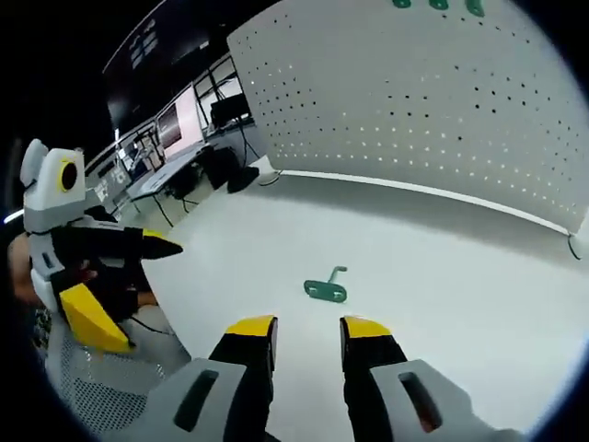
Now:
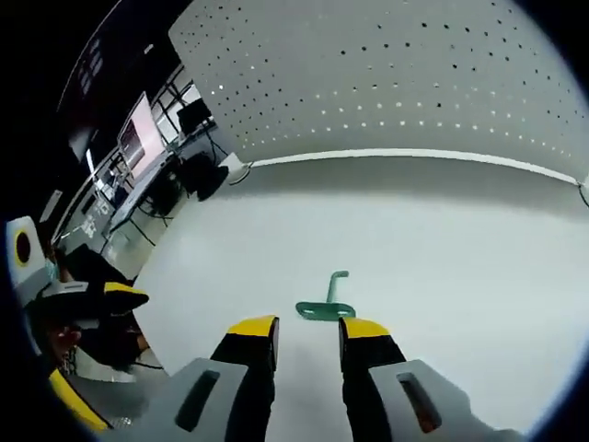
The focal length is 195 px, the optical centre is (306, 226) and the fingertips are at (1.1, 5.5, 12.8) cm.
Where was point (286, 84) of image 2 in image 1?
[324, 113]
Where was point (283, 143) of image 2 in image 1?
[313, 160]
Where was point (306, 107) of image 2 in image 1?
[337, 135]
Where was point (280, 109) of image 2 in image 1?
[315, 132]
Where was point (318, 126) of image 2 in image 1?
[344, 153]
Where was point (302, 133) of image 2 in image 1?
[330, 156]
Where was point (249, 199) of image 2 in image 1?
[275, 201]
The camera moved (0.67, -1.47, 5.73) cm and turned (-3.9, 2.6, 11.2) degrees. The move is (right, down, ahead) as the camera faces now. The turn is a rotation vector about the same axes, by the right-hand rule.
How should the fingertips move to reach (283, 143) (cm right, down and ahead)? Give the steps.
In image 1: (313, 160)
Lens distortion: small
With the camera's turn undone = (313, 160) rotated by (3.9, -2.6, -11.2) degrees = (290, 146)
Shift in x = 290 - 283 = 7 px, too small to triangulate
Depth by eye ≈ 30.6 cm
Right of the camera ≈ -3.8 cm
Down from the camera ≈ -14.0 cm
From the fingertips = (right, down, depth) - fingertips = (-3.8, -14.0, 30.6) - (1.1, 5.5, 12.8) = (-4.9, -19.5, 17.8) cm
Would closing now pinch that exact spot? no
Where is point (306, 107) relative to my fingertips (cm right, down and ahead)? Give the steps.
In image 1: (337, 135)
Lens distortion: too large to triangulate
Depth by eye ≈ 23.7 cm
Right of the camera ≈ 0.1 cm
Down from the camera ≈ -16.7 cm
From the fingertips = (right, down, depth) - fingertips = (0.1, -16.7, 23.7) - (1.1, 5.5, 12.8) = (-1.0, -22.2, 10.9) cm
Would closing now pinch that exact spot? no
